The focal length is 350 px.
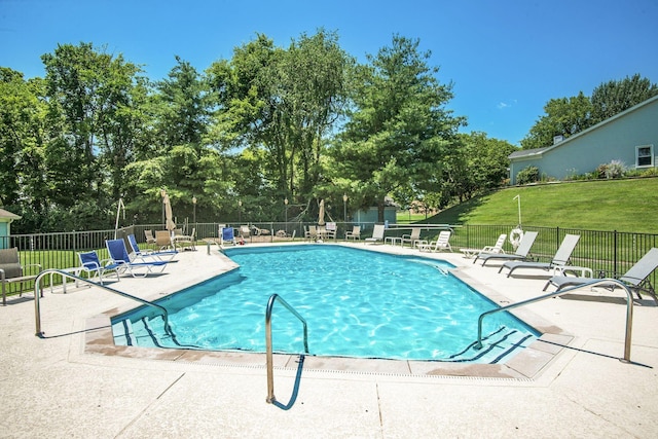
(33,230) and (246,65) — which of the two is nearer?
(33,230)

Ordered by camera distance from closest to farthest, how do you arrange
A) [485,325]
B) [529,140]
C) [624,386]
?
[624,386] < [485,325] < [529,140]

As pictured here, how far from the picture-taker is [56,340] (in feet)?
15.0

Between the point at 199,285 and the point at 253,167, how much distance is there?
23.2 m

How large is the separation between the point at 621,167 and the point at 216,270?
2603cm

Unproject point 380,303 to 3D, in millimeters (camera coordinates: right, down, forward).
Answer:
(1214, 1971, 8172)

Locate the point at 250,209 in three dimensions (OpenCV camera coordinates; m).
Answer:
(-6.28, -0.82, 27.92)

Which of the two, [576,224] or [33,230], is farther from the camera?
[33,230]

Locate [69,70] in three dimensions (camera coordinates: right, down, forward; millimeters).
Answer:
(-19561, -11233, 26344)

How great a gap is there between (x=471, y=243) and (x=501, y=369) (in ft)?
52.1

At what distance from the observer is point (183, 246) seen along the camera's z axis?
1788 centimetres

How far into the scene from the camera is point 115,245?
9.42 m

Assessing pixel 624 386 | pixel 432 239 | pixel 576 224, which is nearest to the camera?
pixel 624 386

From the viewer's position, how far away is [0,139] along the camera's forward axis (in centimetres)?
2420

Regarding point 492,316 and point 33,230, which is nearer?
point 492,316

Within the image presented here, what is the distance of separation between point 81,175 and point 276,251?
18.1 m

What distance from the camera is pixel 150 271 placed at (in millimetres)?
10414

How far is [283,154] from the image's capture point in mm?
31031

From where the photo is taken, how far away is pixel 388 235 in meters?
22.2

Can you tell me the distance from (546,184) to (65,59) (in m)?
36.6

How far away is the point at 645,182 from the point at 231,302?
78.8ft

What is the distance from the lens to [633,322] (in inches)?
208

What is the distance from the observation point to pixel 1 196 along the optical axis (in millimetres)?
23938
